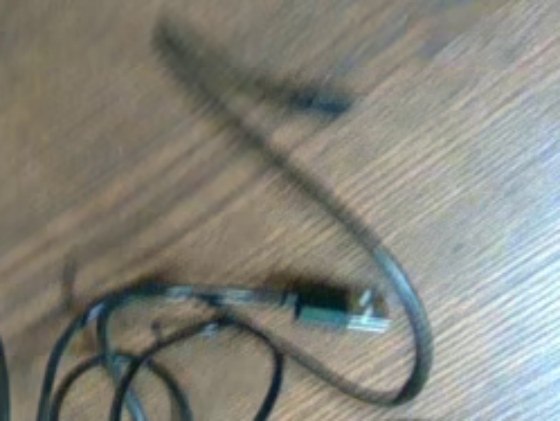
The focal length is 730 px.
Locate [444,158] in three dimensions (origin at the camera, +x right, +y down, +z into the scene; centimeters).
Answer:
(4.9, -1.6, 24.5)

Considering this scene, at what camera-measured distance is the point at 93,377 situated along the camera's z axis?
24.7 centimetres

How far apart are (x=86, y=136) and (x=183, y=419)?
0.334 ft

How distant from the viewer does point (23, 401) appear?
0.810ft

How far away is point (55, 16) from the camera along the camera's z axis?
237mm

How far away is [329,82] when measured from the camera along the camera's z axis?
24.2cm

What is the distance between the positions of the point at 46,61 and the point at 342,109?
0.327 feet

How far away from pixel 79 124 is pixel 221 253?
6.4 centimetres

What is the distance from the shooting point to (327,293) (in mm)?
247

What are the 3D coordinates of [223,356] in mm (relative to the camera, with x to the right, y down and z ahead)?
(-20, 49, 248)

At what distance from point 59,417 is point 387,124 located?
14.8 centimetres

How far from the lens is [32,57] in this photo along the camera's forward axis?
0.780ft

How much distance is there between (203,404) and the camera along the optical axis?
9.80 inches

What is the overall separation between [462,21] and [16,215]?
0.516ft

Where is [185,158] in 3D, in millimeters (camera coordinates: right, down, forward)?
(-32, -17, 242)

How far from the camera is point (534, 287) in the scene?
0.818 feet

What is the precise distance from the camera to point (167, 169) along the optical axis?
242mm
